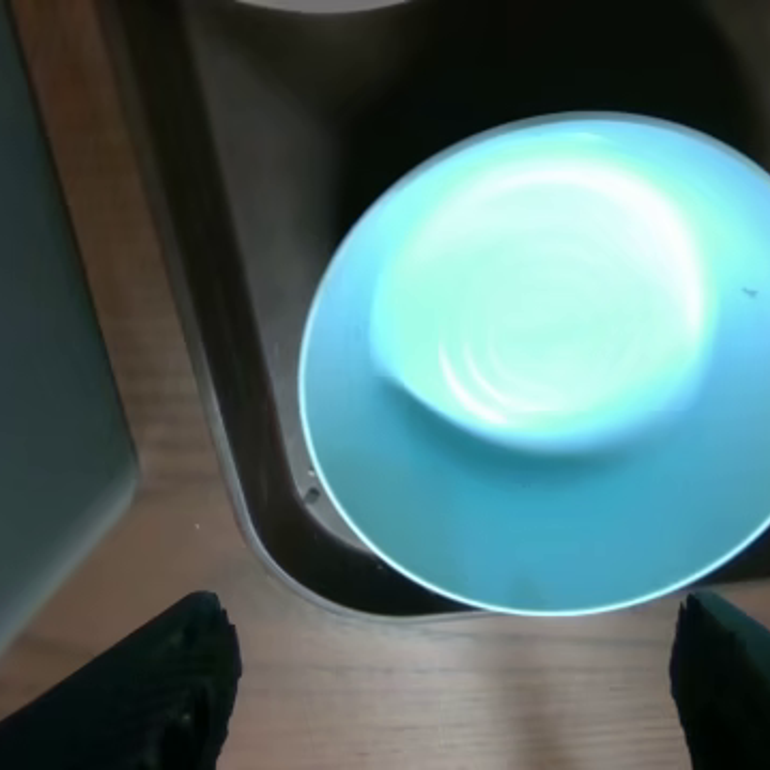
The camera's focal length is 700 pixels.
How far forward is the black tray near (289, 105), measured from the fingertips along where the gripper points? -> ~0.112m
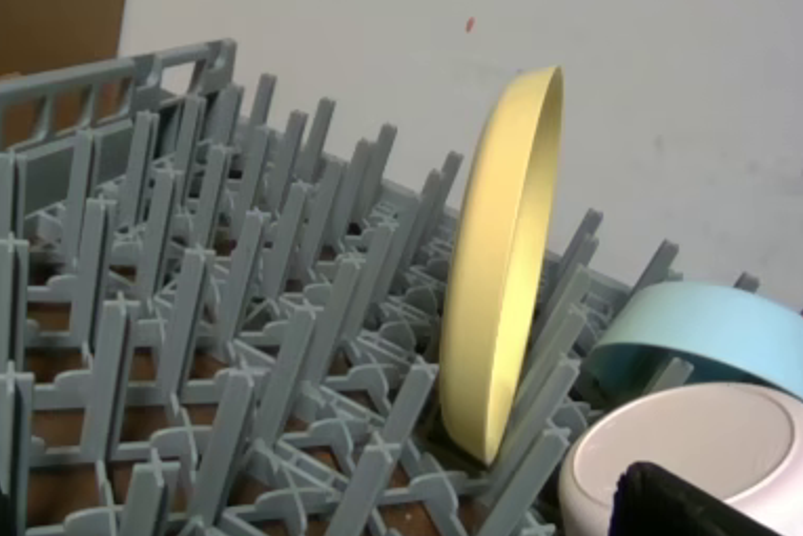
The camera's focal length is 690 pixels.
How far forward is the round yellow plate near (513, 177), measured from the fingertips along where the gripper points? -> ~0.163m
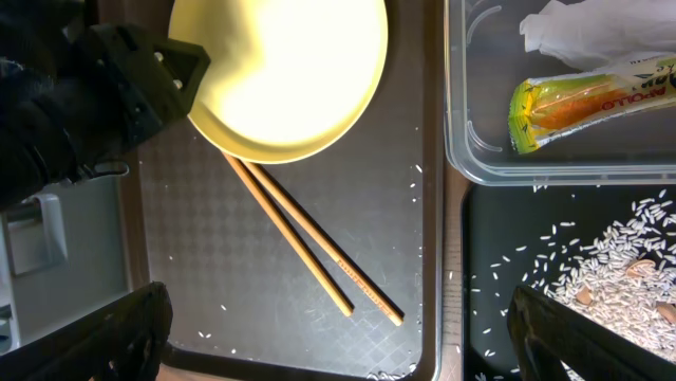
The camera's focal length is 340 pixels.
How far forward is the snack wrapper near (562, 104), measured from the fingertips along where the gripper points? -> ~0.151m
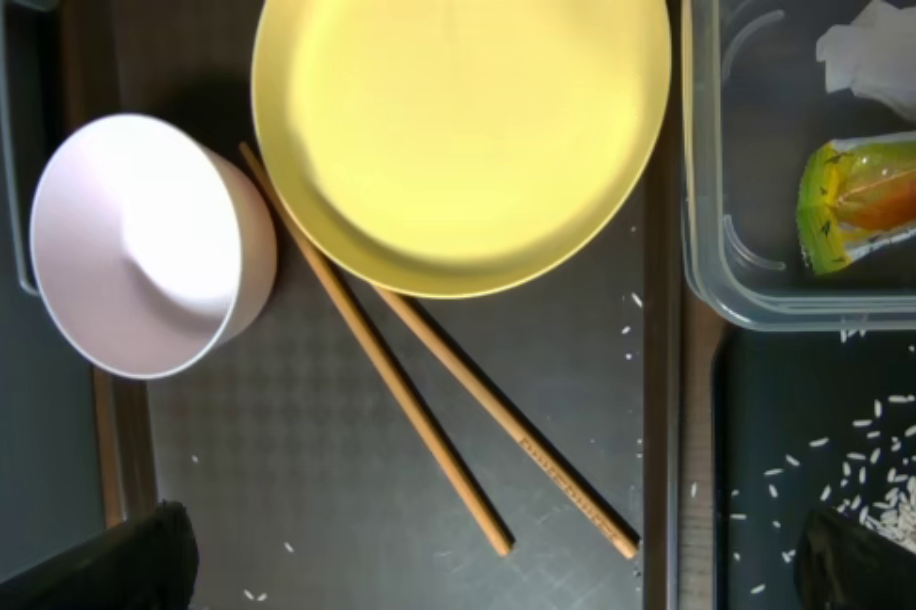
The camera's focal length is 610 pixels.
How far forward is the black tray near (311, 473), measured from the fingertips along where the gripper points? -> ~0.190m
